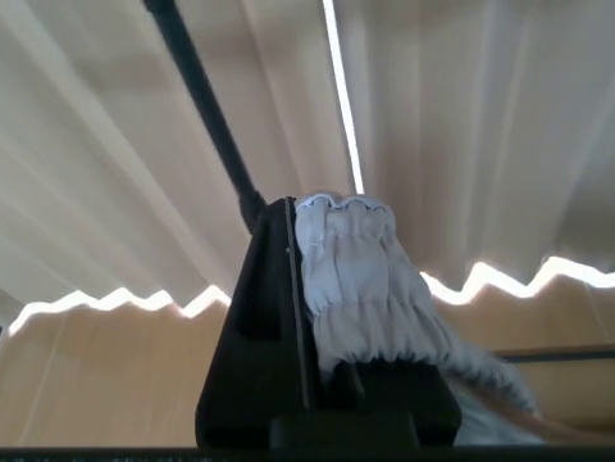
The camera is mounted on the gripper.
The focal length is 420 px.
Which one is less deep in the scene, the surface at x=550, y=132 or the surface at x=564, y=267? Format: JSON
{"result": "surface at x=550, y=132"}
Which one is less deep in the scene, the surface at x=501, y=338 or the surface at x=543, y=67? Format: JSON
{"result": "surface at x=543, y=67"}
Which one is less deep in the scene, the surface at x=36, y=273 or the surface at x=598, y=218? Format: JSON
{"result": "surface at x=598, y=218"}
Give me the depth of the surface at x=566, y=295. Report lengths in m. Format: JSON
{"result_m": 1.220}
